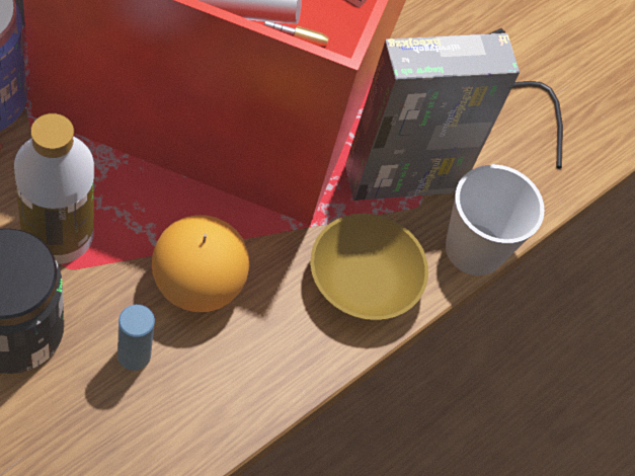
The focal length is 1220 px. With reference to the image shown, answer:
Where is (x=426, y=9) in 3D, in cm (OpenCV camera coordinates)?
(10.6, -22.2, 118.6)

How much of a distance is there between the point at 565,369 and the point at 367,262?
1147 millimetres

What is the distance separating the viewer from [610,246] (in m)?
2.23

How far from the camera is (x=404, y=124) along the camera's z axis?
96.9 centimetres

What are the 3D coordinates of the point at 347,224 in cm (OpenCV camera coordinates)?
(2.5, -1.1, 102.5)

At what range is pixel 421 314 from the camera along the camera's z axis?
1.02 meters

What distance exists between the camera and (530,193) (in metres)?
1.01

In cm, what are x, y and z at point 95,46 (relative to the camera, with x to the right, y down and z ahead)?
(-17.2, -14.8, 93.9)

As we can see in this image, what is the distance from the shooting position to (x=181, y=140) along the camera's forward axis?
1.01 meters

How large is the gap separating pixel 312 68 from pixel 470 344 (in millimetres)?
1281

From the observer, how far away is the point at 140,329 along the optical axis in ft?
2.96

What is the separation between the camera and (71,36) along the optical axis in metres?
0.94

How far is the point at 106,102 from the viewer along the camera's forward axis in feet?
3.27

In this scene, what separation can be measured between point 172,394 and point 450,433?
1.12m

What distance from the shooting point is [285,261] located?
1.02 meters
